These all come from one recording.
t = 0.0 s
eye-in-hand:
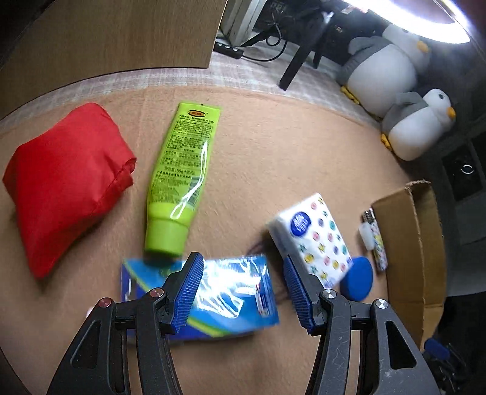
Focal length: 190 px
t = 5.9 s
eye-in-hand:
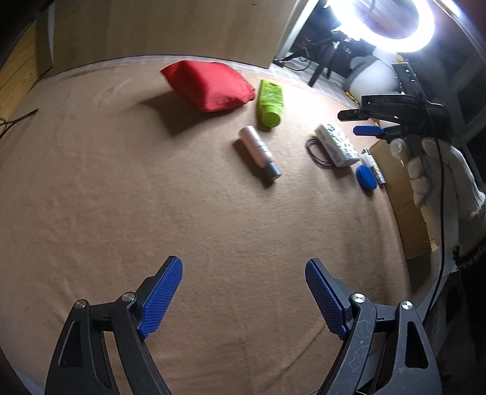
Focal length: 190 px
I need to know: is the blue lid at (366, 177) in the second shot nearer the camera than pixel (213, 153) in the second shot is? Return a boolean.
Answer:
false
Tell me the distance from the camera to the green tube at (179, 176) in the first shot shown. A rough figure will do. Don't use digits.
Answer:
one hundred thirty-three millimetres
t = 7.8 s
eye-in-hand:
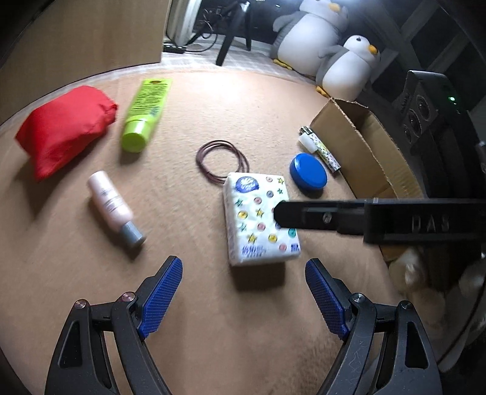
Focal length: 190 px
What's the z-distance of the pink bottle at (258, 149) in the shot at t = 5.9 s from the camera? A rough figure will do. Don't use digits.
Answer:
two hundred seven millimetres
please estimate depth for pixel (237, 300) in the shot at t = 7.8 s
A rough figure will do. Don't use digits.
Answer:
one hundred forty millimetres
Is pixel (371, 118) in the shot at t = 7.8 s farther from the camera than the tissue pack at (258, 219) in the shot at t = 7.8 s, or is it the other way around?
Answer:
pixel (371, 118) in the shot at t = 7.8 s
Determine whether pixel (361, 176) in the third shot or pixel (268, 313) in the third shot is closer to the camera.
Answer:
pixel (268, 313) in the third shot
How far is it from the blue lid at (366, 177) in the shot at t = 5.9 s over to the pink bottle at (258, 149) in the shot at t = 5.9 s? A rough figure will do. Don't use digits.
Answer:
two hundred six millimetres
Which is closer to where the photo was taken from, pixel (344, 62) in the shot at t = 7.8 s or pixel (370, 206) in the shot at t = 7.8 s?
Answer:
pixel (370, 206) in the shot at t = 7.8 s
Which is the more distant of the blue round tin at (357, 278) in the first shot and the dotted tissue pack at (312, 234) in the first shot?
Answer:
the blue round tin
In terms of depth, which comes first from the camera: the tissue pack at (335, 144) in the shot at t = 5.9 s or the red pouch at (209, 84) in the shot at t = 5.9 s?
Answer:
the red pouch
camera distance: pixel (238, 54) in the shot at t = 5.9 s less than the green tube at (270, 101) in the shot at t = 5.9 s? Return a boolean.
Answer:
false
